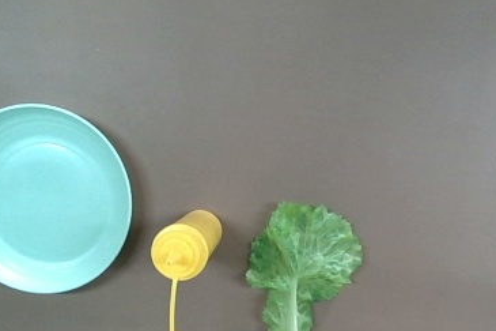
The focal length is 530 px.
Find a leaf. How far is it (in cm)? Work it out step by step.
Location: (305, 255)
Edge pixels: (266, 325), (330, 211)
Size in pixels = sqrt((330 - 266)^2 + (325 - 211)^2) = 131 px
Physical size ≈ 14.2 cm
Depth = focal length * physical size / size in pixels = 530 * 14.2 / 131 = 57.5 cm
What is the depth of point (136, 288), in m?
0.591
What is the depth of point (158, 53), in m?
0.550
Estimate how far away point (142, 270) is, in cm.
58.8
